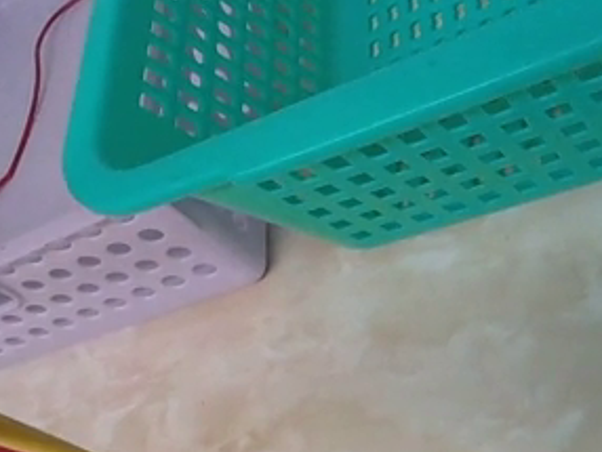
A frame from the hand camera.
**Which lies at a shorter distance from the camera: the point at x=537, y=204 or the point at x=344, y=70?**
the point at x=537, y=204

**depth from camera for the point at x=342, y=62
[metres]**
approx. 0.346 m

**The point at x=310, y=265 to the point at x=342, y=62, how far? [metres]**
approx. 0.091 m

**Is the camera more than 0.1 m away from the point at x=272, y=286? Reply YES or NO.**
YES

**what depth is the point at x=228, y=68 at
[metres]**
approx. 0.293 m

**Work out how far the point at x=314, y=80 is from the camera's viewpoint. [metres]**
approx. 0.331 m

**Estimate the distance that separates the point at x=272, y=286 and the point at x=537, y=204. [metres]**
approx. 0.098 m

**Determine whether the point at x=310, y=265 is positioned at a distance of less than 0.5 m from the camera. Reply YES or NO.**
YES

